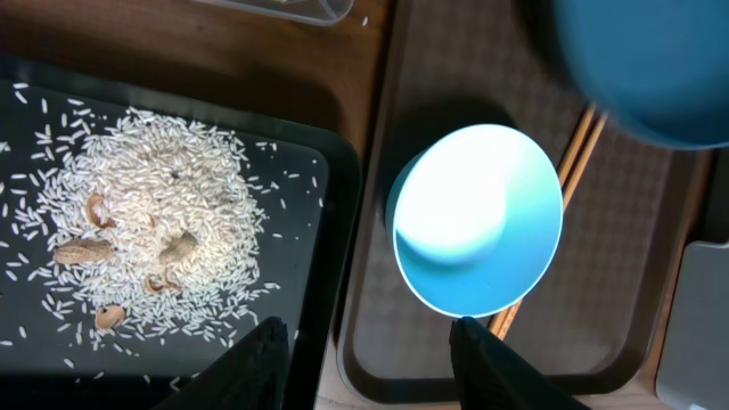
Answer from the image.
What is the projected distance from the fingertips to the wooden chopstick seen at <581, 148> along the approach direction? Roughly 9 inches
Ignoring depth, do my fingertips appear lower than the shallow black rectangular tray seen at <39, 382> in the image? No
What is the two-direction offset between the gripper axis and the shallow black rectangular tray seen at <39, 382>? Left: 7 inches / down: 4 inches
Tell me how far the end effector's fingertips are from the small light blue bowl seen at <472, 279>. Roughly 7 inches
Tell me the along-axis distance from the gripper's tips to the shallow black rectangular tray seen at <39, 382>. Roughly 3 inches
